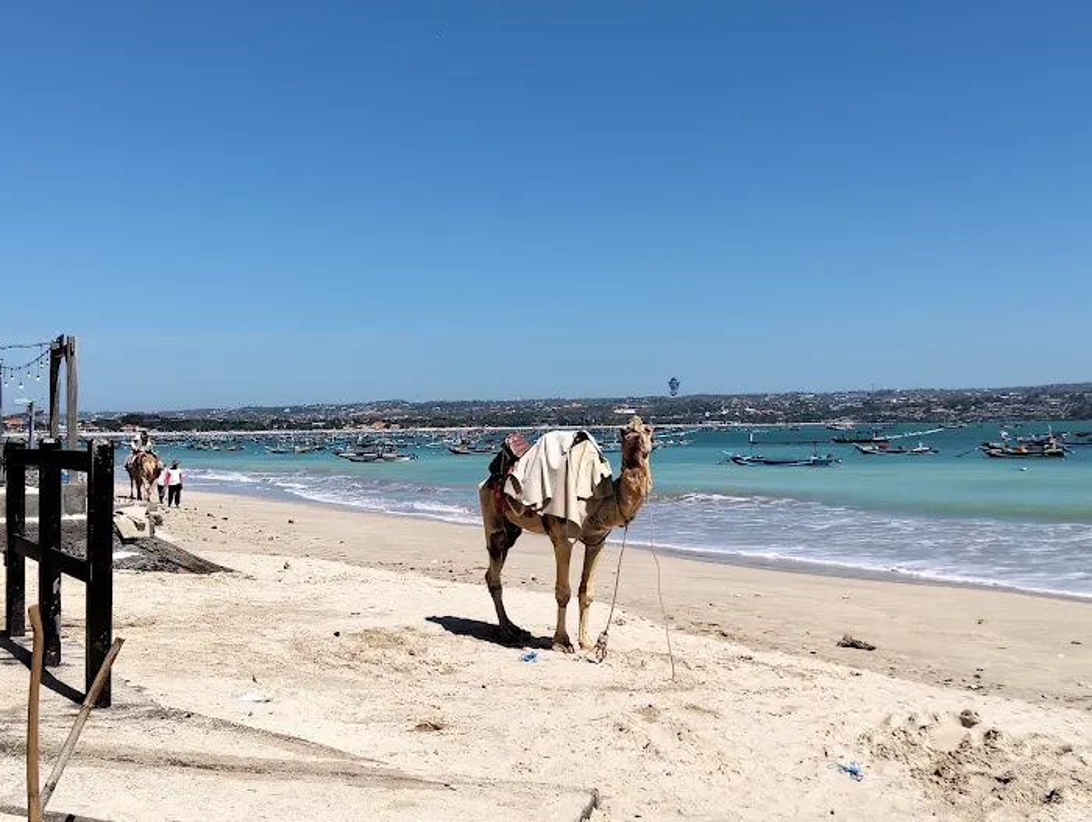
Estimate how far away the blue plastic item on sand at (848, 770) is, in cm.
563.7
